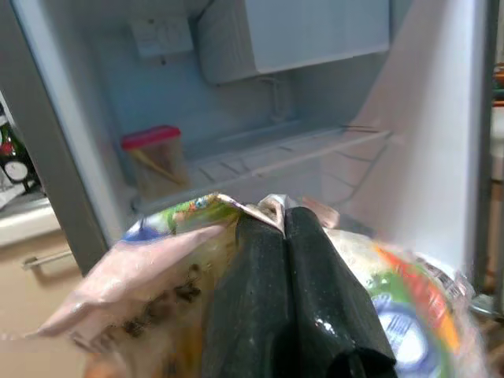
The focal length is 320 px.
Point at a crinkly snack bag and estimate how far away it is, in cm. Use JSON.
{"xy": [157, 261], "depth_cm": 8.8}
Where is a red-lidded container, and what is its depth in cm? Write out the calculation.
Pixel: (154, 157)
Edge pixels: (134, 169), (183, 154)
Span in pixels = √((183 − 134)² + (169 − 154)²) = 51 px
Real span ≈ 5.7 cm
Depth = focal length × real span ÷ span in pixels = 320 × 5.7 ÷ 51 = 35.8 cm
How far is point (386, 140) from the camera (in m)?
0.447
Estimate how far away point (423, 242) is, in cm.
43.4
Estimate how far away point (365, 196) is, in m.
0.523
